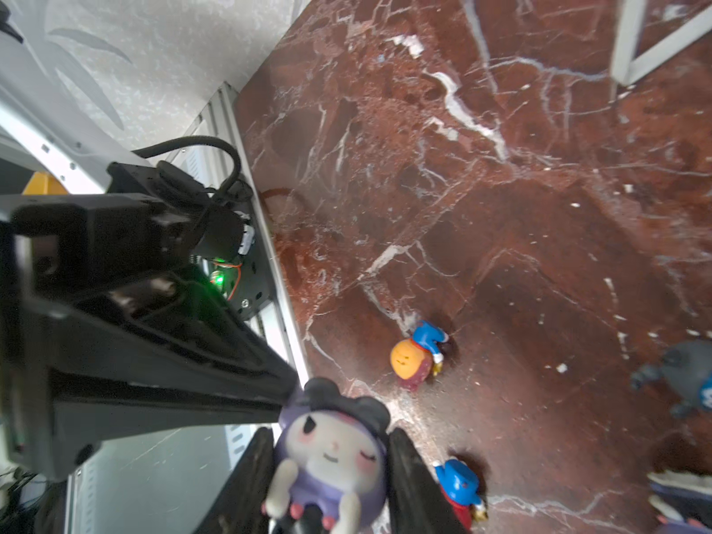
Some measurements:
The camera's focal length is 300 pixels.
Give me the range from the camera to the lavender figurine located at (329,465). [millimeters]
~77 mm
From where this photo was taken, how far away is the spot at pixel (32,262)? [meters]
~0.086 m
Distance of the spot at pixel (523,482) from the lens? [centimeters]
~19.0 cm
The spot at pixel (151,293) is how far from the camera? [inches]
~4.6 in
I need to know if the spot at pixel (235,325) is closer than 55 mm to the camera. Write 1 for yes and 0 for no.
0
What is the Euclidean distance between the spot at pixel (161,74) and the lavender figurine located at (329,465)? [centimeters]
~62.3 cm
